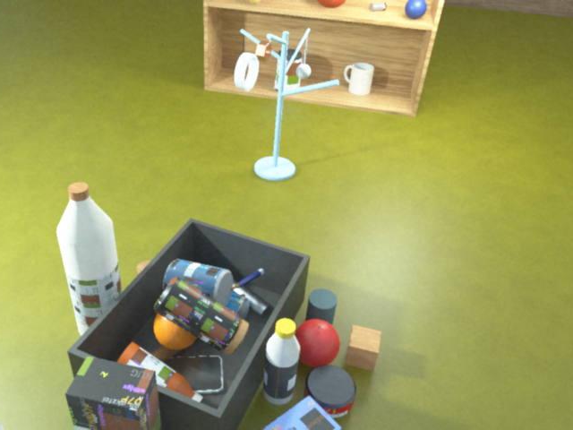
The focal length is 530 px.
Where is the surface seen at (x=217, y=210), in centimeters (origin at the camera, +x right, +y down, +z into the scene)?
(-17.2, -1.0, 131.3)

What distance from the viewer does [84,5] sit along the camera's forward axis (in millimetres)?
2607

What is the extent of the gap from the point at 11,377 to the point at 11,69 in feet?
4.688

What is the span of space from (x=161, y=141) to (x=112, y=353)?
0.806 m

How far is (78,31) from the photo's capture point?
2.294 meters

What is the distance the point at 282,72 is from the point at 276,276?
0.533 meters

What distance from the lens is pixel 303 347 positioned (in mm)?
921

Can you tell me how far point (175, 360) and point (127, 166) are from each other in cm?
69.3

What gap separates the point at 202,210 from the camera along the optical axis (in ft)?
4.292

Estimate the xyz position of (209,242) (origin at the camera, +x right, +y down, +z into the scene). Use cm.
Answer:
(-15.9, 5.6, 108.9)

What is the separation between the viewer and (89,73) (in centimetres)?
193.4

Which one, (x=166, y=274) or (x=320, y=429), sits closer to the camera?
(x=320, y=429)

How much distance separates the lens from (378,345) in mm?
948

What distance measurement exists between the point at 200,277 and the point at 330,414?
316 mm

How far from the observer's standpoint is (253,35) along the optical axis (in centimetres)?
194.9

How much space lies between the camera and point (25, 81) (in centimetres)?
183.8

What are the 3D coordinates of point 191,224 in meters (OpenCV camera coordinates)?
(-0.194, 0.019, 1.072)

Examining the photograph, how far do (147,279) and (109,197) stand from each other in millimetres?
444

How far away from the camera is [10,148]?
147.3 centimetres
